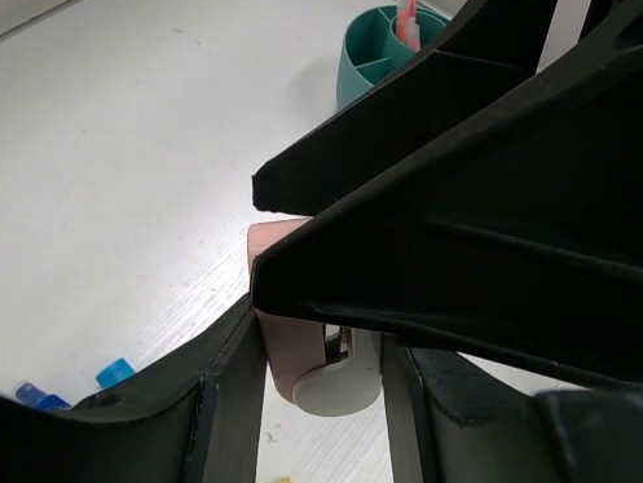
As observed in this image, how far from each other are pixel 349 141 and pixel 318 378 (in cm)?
6.7

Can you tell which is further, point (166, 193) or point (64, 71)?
point (64, 71)

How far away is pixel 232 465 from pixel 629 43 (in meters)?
0.101

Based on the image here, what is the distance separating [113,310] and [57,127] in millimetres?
220

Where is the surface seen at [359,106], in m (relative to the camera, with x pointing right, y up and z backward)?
(0.011, 0.038, -0.143)

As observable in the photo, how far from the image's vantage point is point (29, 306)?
0.441 metres

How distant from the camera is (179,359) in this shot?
0.314 feet

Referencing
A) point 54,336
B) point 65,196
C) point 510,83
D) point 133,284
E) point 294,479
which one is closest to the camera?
point 510,83

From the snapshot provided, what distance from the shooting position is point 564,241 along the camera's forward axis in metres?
0.093

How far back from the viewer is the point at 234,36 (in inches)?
25.16

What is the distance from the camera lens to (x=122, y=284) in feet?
1.512

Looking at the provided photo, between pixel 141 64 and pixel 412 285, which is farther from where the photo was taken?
pixel 141 64

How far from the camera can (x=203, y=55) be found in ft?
2.022

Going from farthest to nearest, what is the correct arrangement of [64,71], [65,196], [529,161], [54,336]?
[64,71]
[65,196]
[54,336]
[529,161]

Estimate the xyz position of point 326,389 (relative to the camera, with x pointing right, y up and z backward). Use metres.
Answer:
(0.001, -0.040, -0.135)

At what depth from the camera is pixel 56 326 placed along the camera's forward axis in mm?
435

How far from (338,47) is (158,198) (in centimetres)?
31.2

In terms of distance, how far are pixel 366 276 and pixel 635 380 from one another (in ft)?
0.187

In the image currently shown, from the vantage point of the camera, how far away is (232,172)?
1.759 feet

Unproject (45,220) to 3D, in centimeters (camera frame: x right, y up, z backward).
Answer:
(-25.7, 1.9, -48.3)

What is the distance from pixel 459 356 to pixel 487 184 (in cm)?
3.3

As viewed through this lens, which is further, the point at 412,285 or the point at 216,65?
the point at 216,65

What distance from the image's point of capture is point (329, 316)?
4.09 inches
